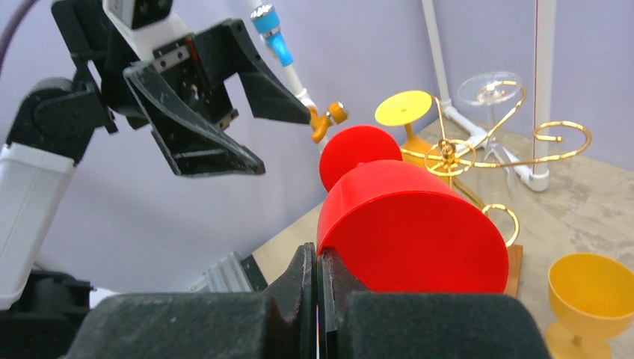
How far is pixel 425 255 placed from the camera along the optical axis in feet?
0.43

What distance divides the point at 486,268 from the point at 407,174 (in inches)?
1.95

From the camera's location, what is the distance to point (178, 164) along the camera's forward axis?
28.3 centimetres

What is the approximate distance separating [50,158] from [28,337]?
0.21m

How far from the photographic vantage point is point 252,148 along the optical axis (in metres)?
0.76

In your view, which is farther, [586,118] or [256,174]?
[586,118]

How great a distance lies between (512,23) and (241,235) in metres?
0.78

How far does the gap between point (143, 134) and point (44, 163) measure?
1.135 ft

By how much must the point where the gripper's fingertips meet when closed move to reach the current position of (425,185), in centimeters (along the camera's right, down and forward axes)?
(4.2, -2.5, -2.1)

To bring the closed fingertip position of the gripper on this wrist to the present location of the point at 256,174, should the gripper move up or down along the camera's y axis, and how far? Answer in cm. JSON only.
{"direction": "up", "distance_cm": 3.4}

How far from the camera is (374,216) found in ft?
0.41

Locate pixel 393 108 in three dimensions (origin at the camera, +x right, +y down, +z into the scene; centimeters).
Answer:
(9.6, -10.4, 44.4)

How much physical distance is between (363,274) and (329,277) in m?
0.04

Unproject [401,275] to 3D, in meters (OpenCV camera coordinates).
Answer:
(0.033, 0.038, 0.134)

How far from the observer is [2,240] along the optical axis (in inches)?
12.40

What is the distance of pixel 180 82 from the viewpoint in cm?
28.9

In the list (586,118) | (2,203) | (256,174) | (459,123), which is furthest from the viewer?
(459,123)

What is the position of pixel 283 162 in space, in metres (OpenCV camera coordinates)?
(-0.098, -0.053, 0.812)

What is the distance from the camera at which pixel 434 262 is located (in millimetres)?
132

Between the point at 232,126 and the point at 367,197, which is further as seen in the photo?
the point at 232,126

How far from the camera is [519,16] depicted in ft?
2.06

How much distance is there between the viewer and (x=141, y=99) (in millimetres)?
249

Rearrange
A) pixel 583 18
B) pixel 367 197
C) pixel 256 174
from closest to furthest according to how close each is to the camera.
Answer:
pixel 367 197, pixel 256 174, pixel 583 18

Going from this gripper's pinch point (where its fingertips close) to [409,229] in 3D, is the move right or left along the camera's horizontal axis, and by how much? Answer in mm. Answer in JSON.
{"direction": "right", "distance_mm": 36}

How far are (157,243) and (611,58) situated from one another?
0.96 m

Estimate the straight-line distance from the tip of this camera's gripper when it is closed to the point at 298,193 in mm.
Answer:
725
